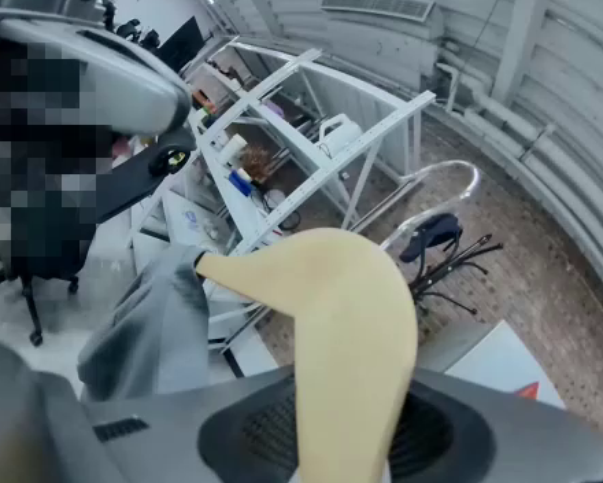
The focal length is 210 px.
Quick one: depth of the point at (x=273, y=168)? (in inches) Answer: 69.0 inches
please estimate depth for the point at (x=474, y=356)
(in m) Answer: 0.432 metres
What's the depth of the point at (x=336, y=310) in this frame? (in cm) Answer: 8.7 centimetres
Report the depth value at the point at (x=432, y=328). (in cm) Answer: 97.6 centimetres
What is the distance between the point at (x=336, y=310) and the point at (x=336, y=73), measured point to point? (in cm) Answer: 130.1 centimetres
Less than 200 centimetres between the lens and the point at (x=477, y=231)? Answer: yes
